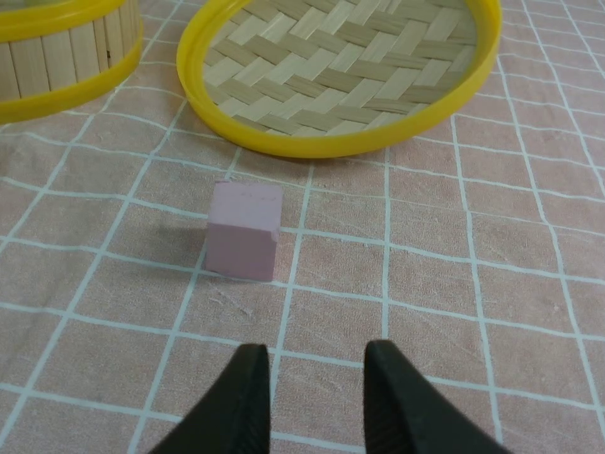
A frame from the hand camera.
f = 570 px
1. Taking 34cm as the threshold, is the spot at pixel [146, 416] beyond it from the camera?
no
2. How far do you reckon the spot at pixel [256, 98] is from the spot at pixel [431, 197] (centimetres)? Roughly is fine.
Straight line: 14cm.
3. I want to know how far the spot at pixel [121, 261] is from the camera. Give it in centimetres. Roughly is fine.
It's roughly 29cm from the lens.
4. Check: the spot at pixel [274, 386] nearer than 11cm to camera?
no
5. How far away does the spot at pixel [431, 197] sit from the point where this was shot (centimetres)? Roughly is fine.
The camera is 36cm from the spot at pixel [431, 197].
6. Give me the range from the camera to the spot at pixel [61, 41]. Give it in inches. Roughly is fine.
Roughly 14in from the viewpoint.
